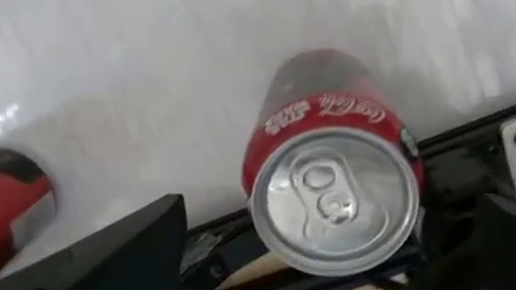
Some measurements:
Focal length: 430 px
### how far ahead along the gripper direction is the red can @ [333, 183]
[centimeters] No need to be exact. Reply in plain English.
Measured along the approach axis, the fingertips are short of the red can @ [333, 183] by 3 centimeters.

